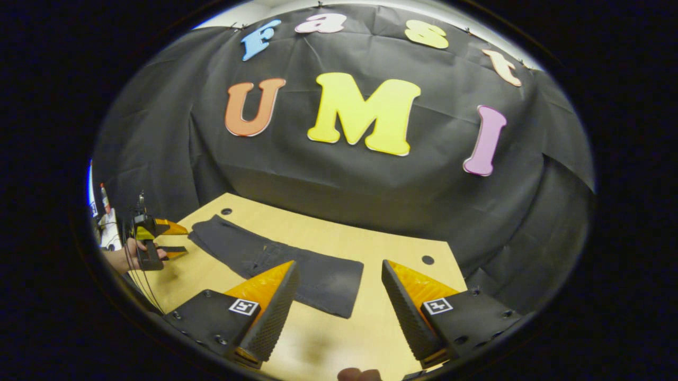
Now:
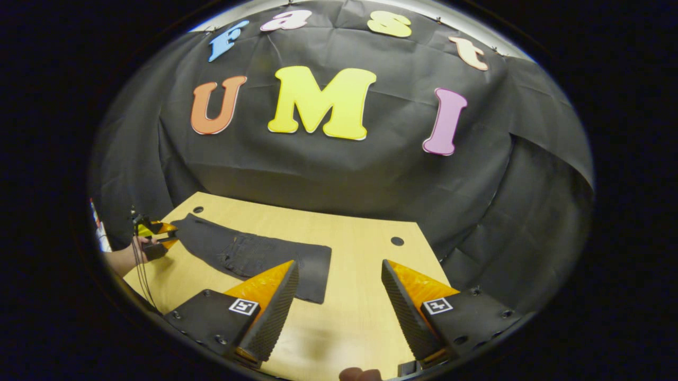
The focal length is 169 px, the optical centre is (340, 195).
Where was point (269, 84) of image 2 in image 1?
[310, 90]
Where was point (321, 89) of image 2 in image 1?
[364, 99]
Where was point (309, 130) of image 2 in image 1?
[351, 141]
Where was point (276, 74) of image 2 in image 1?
[317, 79]
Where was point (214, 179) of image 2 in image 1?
[246, 182]
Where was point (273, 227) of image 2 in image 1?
[304, 238]
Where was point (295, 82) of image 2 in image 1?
[337, 89]
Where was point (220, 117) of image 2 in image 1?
[257, 119]
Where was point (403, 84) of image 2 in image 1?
[446, 100]
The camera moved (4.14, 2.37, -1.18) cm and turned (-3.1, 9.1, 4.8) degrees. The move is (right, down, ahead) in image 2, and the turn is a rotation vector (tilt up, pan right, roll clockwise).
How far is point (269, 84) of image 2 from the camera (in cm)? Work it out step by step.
In image 1: (310, 90)
Lens distortion: too large to triangulate
Estimated depth ~ 47.1 cm
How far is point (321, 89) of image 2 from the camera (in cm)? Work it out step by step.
In image 1: (364, 99)
Lens distortion: too large to triangulate
Estimated depth ~ 48.4 cm
